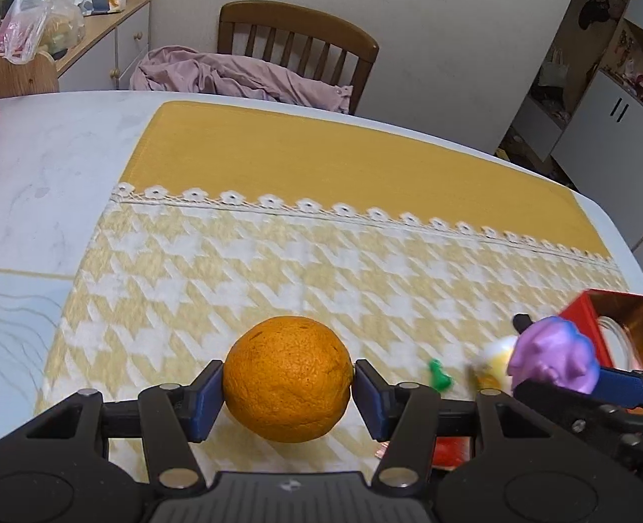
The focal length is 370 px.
Depth to the surface at (x=268, y=43), please. Use cm. Answer in a sentence.
The distance between the lens and the surface at (x=268, y=43) is 94.5 centimetres.
What depth would a depth sensor at the camera report for the surface at (x=541, y=340)? Use cm. Answer in a sentence.
The estimated depth of the surface at (x=541, y=340) from the camera is 15.0 centimetres.
Please compute the straight-line distance between the wooden chair near (x=292, y=18) and the yellow houndstooth cloth near (x=268, y=270). Use cm. Answer in a sentence.
distance from the wooden chair near (x=292, y=18) to the yellow houndstooth cloth near (x=268, y=270) is roughly 87.9 centimetres
